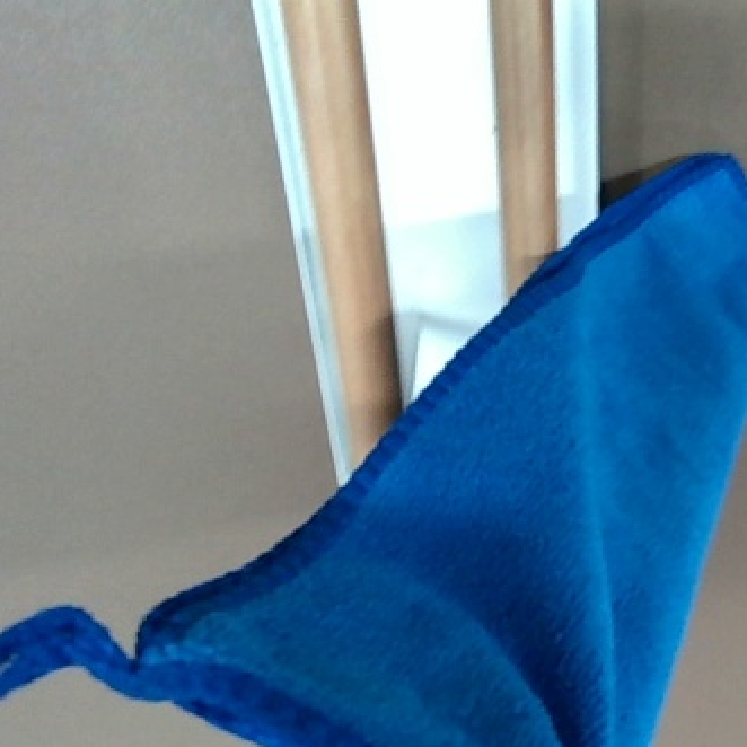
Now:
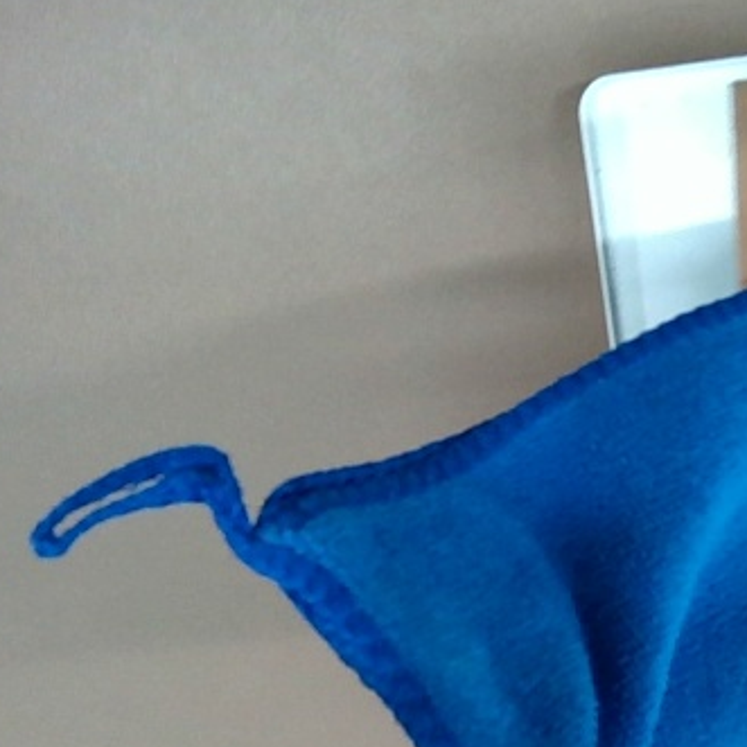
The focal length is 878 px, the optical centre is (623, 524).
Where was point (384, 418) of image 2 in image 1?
[49, 302]
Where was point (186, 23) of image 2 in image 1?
out of view
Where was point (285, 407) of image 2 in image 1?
out of view
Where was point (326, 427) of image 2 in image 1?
out of view
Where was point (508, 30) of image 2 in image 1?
out of view
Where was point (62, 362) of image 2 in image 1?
out of view
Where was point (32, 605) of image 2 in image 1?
out of view
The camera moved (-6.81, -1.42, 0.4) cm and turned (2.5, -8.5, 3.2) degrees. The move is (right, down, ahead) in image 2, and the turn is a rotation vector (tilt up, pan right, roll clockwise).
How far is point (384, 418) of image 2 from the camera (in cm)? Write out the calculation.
In image 1: (49, 302)
Lens distortion: small
Without the rotation = (49, 302) rotated by (-2.5, 8.5, -3.2) degrees = (214, 384)
Disparity in x = 214 - 384 = -170 px
Pixels from centre = 214 - 623 = -409 px
Depth = (focal length * move right - pixels from centre * move ahead) / disparity = (878 * (-6.81) - (-409) * 0.4) / (-170) = (-5979.18 - (-163.6)) / (-170) = -5815.58 / (-170) = 34.2 cm
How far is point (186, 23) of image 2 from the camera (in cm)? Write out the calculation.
In image 1: out of view, so can't triangulate
Depth by eye ≈ 27.3 cm
